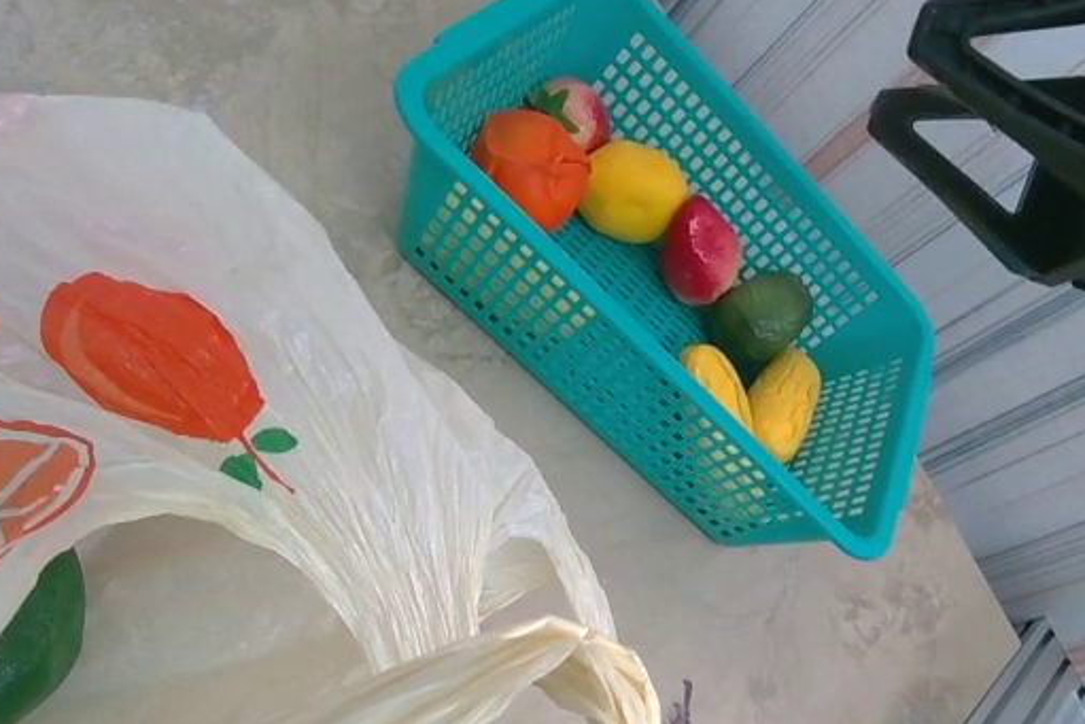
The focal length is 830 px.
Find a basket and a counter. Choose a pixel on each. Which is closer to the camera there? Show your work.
Basket: at (587, 340), depth ≈ 43.6 cm
Counter: at (818, 640), depth ≈ 56.4 cm
Comparison: 43.6 < 56.4
Closer to the camera: basket
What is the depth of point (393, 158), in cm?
49.4
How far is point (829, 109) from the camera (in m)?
0.76
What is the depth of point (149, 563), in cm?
33.0
